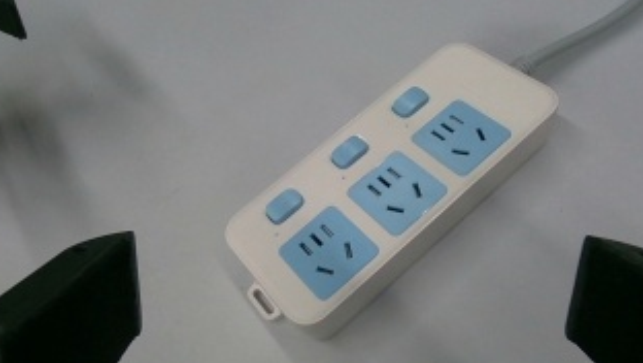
Need the white power strip at [339, 227]'s length. Report lengths in centimeters. Just the number.
17.5
How far from the camera would you say the white power strip at [339, 227] is in centimeters? Just the number.
20.4
How wide do my fingers need to spread to hold the white power strip at [339, 227] in centimeters? Just the number.
7.4
